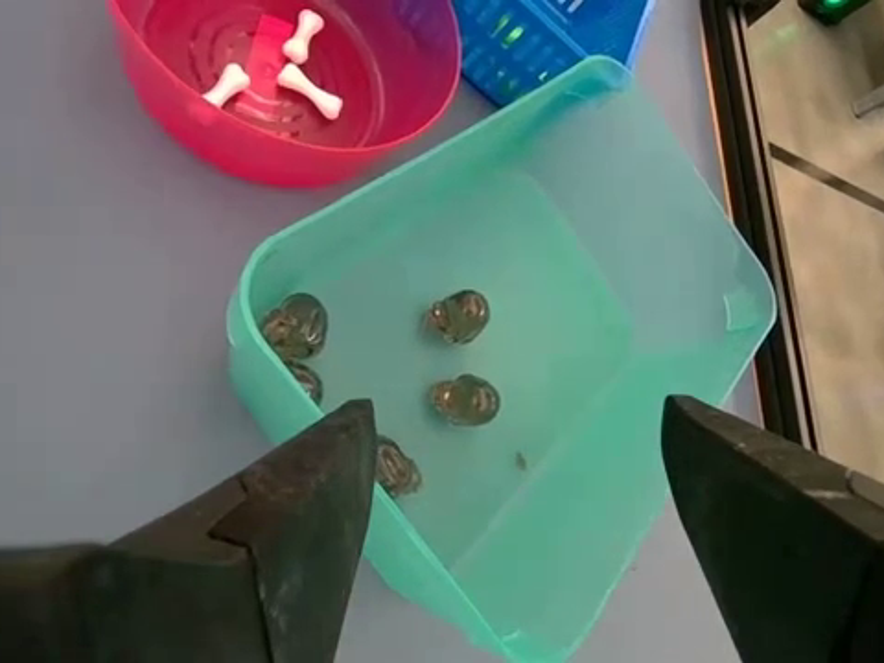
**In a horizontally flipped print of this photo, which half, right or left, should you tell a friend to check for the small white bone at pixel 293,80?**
right

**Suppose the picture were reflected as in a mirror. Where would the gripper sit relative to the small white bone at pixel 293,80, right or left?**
left

